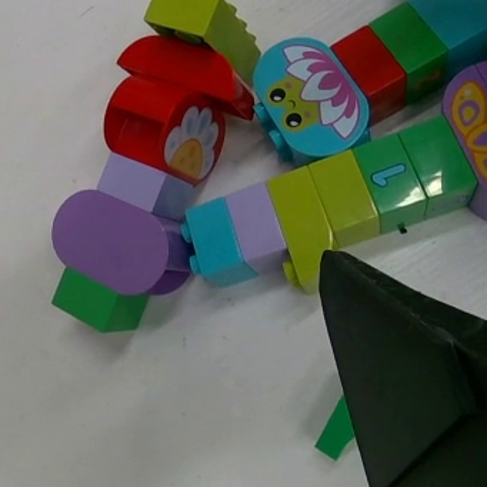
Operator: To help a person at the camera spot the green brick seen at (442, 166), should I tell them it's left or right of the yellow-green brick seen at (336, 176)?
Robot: Right.
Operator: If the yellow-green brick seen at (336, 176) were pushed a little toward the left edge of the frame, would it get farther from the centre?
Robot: No.
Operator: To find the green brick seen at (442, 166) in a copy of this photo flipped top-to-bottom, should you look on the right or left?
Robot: Right.
